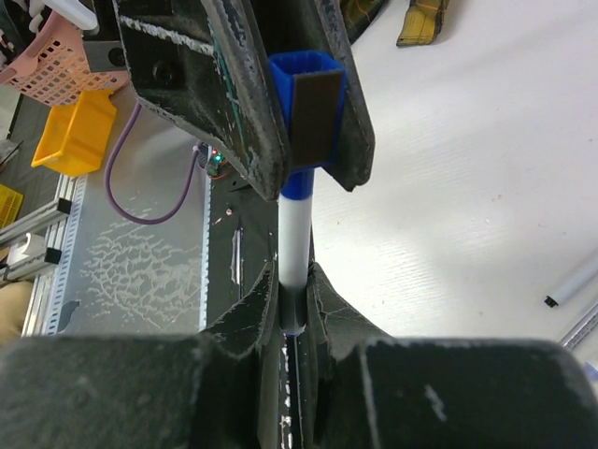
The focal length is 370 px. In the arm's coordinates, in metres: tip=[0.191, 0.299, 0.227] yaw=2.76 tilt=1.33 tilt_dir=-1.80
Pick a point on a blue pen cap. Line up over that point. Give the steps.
Blue pen cap: pixel (286, 103)
Going straight down, the gripper lands at: (418, 326)
Offset right in the picture ≈ 0.044 m (measured in the arm's xy plane; from this camera angle, the point appears left of the landing spot)
Offset up in the picture ≈ 0.007 m
Picture right, in the arm's axes = (cos(yaw), sin(yaw)) = (cos(2.76), sin(2.76)) = (-0.928, 0.372)
Picture up, in the arm's axes = (-sin(yaw), cos(yaw)) = (-0.372, -0.928)
Move = offset right * picture right + offset up * picture up = 0.044 * (-0.928, 0.372) + 0.007 * (-0.372, -0.928) = (-0.043, 0.010) m
New position = tip + move = (0.191, 0.299) + (-0.043, 0.010) = (0.148, 0.309) m
Length of the move = sqrt((-0.043)^2 + 0.010^2) = 0.044 m
Lined up before the move (within 0.02 m)? 0.044 >= 0.02, so no
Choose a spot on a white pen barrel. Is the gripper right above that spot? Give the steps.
White pen barrel: pixel (295, 234)
Going straight down, the gripper lands at: (418, 326)
Offset right in the picture ≈ 0.026 m (measured in the arm's xy plane; from this camera angle, the point appears left of the landing spot)
Offset up in the picture ≈ -0.006 m (measured in the arm's xy plane; from this camera angle, the point appears above the landing spot)
Picture right, in the arm's axes = (cos(yaw), sin(yaw)) = (cos(2.76), sin(2.76)) = (-0.928, 0.372)
Picture up, in the arm's axes = (-sin(yaw), cos(yaw)) = (-0.372, -0.928)
Move = offset right * picture right + offset up * picture up = 0.026 * (-0.928, 0.372) + (-0.006) * (-0.372, -0.928) = (-0.022, 0.015) m
New position = tip + move = (0.191, 0.299) + (-0.022, 0.015) = (0.169, 0.314) m
Length of the move = sqrt((-0.022)^2 + 0.015^2) = 0.027 m
Lined up (within 0.02 m)? 0.027 >= 0.02, so no
